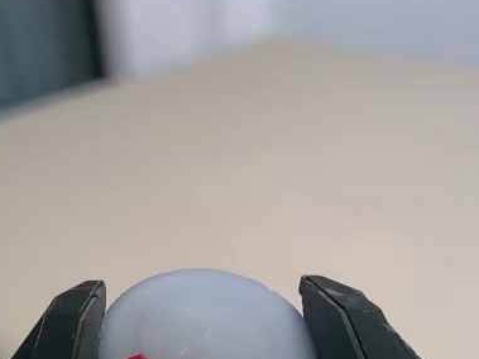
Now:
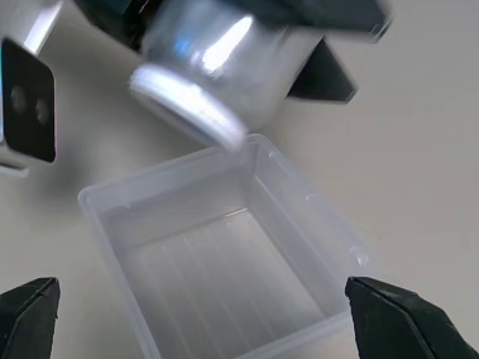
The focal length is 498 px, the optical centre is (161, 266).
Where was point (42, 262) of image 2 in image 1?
out of view
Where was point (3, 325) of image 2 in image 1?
on the gripper
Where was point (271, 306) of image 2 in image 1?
out of view
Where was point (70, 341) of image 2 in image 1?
out of view
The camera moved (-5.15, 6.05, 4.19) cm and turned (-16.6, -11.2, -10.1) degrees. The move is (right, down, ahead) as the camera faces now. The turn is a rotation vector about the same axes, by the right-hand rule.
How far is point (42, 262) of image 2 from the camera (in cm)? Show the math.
Same point in image 1: out of view, so can't triangulate
Depth ≈ 27.2 cm
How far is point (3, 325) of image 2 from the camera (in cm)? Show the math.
Same point in image 1: it moves with the camera, so can't triangulate
Depth ≈ 9.5 cm
